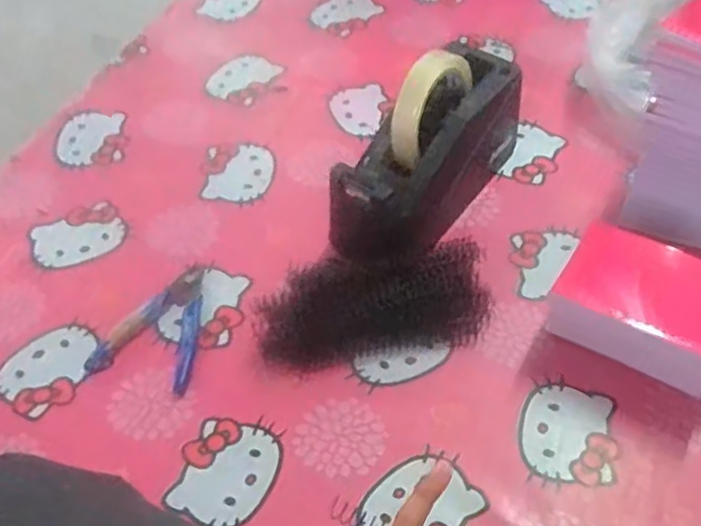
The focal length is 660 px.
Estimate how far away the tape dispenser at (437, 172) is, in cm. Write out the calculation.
Edge pixels: (502, 58), (345, 259)
Actual span: about 21.8 cm
Span in pixels = sqrt((502 - 345)^2 + (259 - 58)^2) = 255 px
Depth = focal length * actual span / span in pixels = 660 * 21.8 / 255 = 56.4 cm
